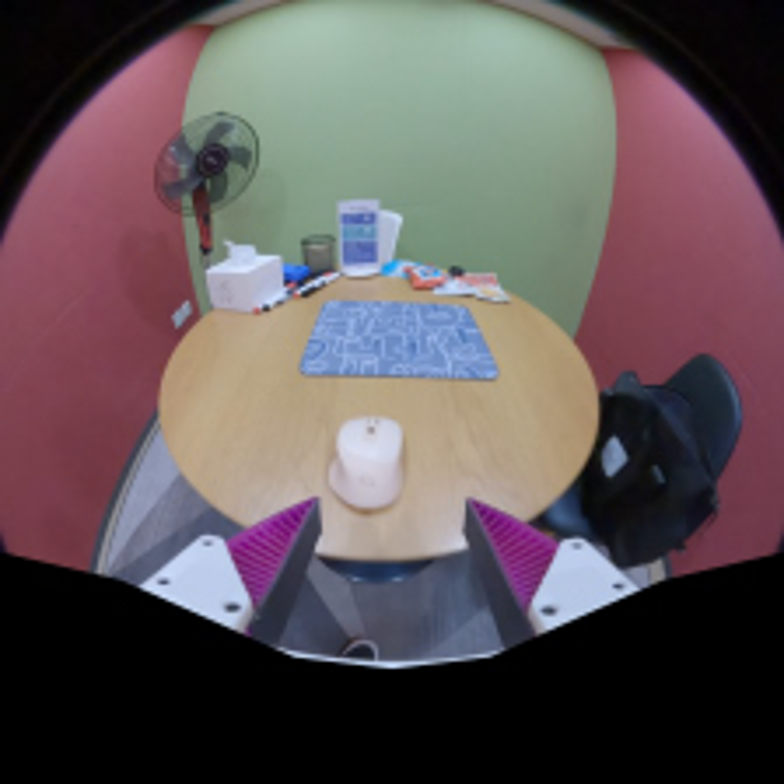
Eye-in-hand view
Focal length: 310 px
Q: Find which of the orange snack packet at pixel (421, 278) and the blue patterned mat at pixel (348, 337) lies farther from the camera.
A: The orange snack packet.
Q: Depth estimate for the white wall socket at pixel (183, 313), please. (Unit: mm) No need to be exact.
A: 1445 millimeters.
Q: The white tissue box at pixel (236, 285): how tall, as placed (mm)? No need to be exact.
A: 94 millimeters.
